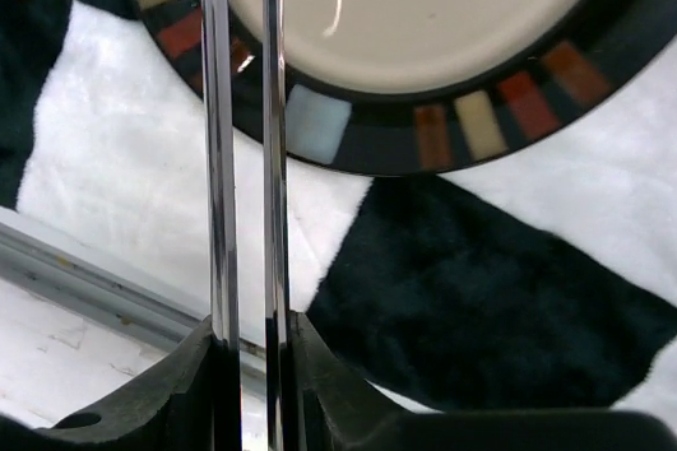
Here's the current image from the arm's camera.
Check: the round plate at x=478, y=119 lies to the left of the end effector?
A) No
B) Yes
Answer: A)
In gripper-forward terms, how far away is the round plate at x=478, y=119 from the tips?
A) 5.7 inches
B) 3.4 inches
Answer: B)
